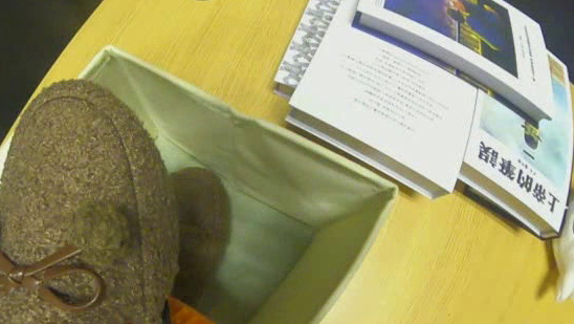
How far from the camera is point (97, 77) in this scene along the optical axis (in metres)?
0.188

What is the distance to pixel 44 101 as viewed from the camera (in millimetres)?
109

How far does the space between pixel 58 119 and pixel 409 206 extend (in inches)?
13.14

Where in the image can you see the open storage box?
[313,179]

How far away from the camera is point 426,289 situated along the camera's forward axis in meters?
0.321

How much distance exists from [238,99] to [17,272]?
321mm

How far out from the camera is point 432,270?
329 millimetres

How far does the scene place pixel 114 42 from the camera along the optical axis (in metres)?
0.398

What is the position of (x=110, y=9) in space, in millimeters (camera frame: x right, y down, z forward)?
(-244, -271, 422)

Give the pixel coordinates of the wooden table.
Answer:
(448, 322)

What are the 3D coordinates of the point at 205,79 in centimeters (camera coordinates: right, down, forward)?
(-9.0, -11.1, 38.4)

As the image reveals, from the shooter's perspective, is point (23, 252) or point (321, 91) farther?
point (321, 91)

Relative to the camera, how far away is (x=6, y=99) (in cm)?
56.6

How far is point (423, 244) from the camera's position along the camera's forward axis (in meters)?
0.337

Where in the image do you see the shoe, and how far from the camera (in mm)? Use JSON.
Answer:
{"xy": [88, 216], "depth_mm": 95}

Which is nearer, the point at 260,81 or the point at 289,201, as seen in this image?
the point at 289,201

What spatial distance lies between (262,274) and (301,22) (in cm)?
31.3

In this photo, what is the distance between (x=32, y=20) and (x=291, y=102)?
2.214ft

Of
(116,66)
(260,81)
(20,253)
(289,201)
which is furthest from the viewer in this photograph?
(260,81)

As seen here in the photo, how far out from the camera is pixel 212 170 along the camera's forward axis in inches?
13.11
